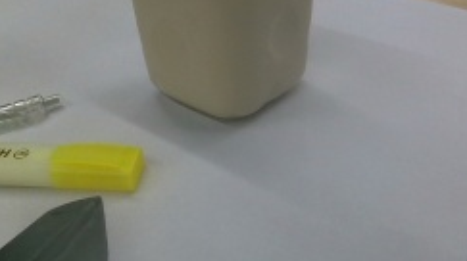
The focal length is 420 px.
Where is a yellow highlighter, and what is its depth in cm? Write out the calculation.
Location: (75, 166)
Opposite edges: (16, 185), (18, 144)
Apparent size = √((18 − 16)² + (185 − 144)²) = 41 px
Physical size ≈ 2.0 cm
Depth = focal length × physical size ÷ apparent size = 420 × 2.0 ÷ 41 = 20.5 cm
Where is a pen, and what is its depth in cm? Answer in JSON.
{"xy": [22, 114], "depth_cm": 24.1}
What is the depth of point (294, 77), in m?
0.252
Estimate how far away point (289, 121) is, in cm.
24.0
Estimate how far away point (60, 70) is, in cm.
29.2
